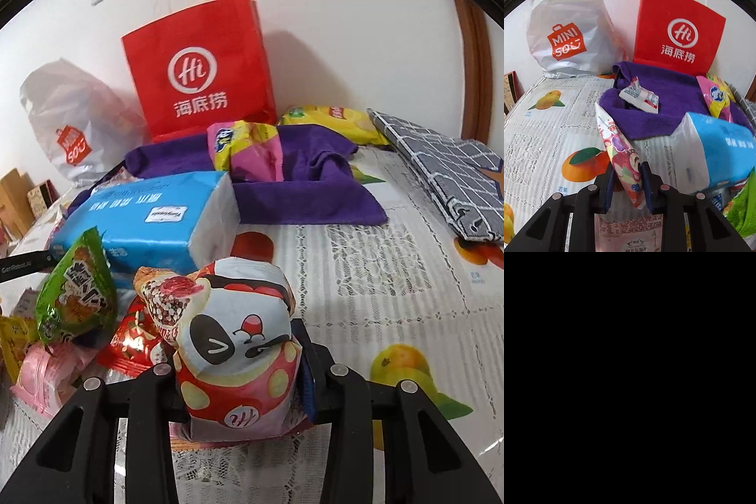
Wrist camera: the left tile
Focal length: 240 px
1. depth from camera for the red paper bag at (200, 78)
29.5 cm.
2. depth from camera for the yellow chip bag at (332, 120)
33.2 cm.
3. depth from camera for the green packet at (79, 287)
11.7 cm.
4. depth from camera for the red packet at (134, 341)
11.5 cm.
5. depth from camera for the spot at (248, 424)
6.8 cm.
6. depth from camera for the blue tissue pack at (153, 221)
13.7 cm.
